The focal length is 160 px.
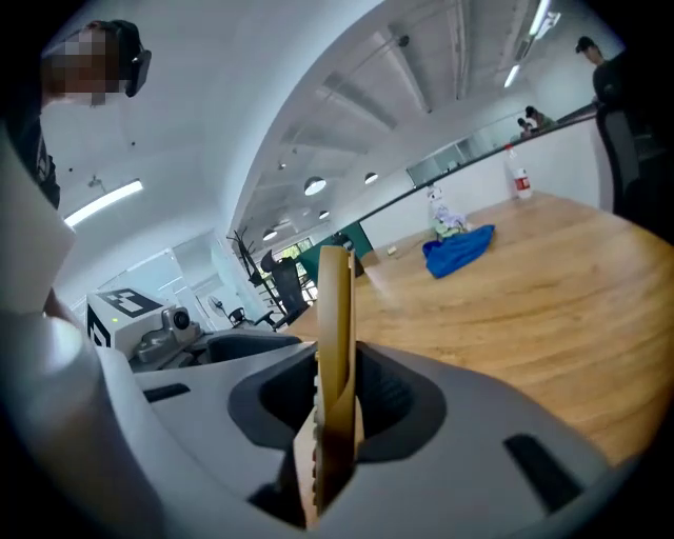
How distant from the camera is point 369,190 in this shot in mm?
5639

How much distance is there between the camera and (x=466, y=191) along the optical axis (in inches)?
22.98

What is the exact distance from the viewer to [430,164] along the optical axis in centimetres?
413.4

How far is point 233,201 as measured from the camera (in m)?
2.059

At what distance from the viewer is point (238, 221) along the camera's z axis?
2.562 m

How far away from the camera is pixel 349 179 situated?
578.2cm

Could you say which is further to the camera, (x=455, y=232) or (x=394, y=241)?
(x=394, y=241)

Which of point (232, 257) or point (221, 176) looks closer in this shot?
point (221, 176)

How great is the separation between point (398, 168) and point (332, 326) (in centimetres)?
601.5

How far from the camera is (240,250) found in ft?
6.479

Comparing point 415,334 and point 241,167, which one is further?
point 241,167

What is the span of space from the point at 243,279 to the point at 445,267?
133.02 inches

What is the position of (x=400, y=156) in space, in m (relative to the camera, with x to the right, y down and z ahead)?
(2.031, -3.623, 4.419)

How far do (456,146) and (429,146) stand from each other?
84.6cm

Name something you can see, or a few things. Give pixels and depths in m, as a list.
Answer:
- calculator (334, 337): 0.081 m

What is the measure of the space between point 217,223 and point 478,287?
3778 mm

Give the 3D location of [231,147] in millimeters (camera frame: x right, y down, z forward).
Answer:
(-1369, -1513, 1513)

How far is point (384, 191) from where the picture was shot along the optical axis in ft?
17.548
